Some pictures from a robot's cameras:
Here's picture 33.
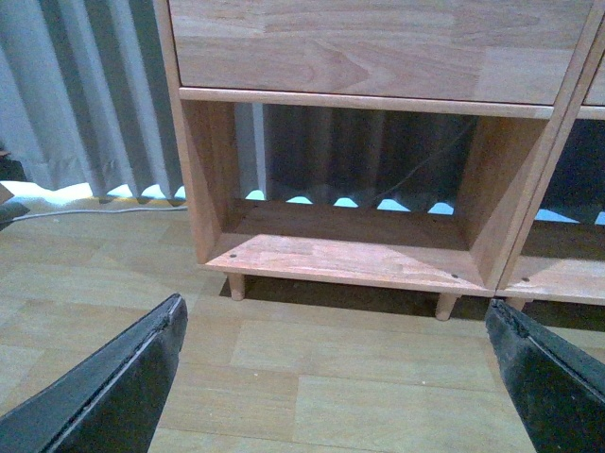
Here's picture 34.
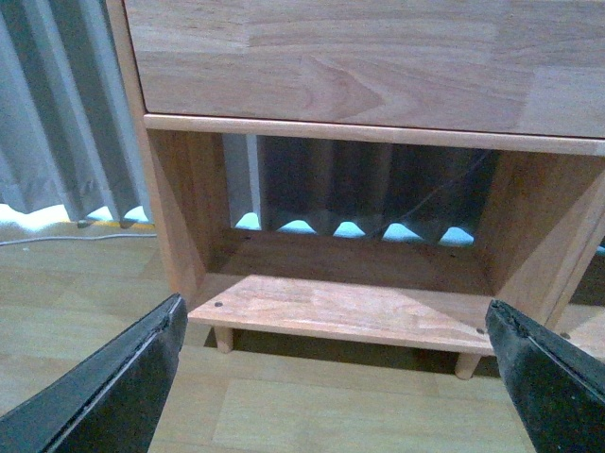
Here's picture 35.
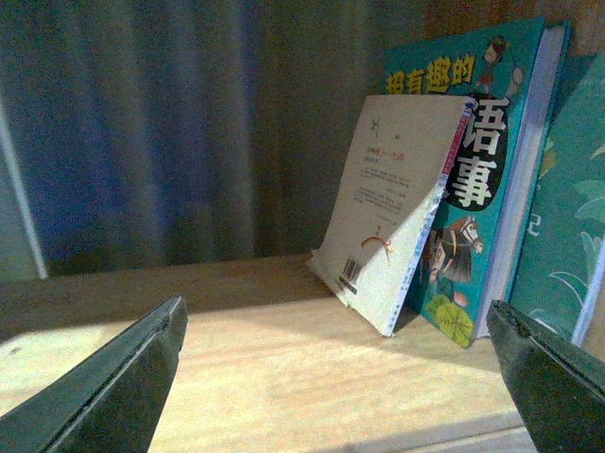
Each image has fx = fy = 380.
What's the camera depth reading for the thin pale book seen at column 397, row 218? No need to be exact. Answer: About 13 in.
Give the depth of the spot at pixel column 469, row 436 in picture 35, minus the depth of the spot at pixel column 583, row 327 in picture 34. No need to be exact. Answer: -13 in.
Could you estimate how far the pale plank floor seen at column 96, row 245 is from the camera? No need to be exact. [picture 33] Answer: About 42 in.
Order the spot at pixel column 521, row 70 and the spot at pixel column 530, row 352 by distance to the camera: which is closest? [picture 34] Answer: The spot at pixel column 530, row 352.
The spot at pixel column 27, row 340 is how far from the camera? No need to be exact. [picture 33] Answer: About 31 in.
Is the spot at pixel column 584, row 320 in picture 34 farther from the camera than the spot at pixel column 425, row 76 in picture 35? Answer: Yes.
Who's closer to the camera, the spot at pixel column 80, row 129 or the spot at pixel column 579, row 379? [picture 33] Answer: The spot at pixel column 579, row 379.
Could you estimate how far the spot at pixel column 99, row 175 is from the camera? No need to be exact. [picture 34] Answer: About 37 in.
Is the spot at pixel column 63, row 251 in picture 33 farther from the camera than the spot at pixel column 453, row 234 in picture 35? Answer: Yes.
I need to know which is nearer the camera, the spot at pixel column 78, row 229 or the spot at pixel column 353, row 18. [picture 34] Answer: The spot at pixel column 353, row 18.
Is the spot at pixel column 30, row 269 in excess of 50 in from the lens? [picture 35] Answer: No.
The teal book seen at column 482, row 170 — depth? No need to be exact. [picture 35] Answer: About 11 in.
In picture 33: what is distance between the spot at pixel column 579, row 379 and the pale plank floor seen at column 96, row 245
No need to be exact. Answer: About 47 in.
